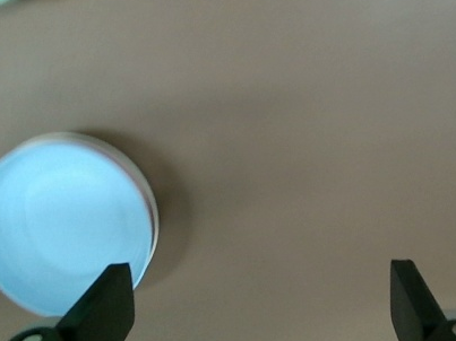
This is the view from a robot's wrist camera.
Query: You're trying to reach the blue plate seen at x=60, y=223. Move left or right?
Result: Left
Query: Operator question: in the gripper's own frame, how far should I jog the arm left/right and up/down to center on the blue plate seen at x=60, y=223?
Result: Left: 24.3cm, down: 10.1cm
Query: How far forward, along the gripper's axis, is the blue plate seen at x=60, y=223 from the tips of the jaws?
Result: 31.2cm
